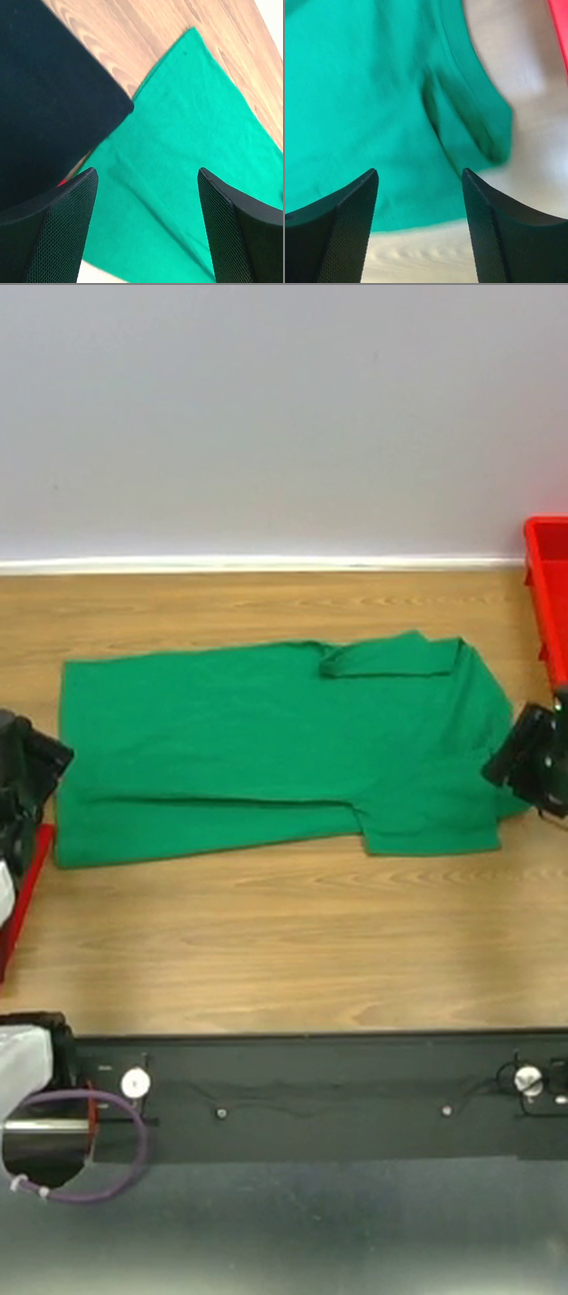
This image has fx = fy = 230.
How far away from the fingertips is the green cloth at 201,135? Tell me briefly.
Right now, the green cloth at 201,135 is 21.0 cm from the gripper tips.
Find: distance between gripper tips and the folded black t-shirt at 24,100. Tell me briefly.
From the end effector fingertips to the folded black t-shirt at 24,100 it is 9.3 cm.
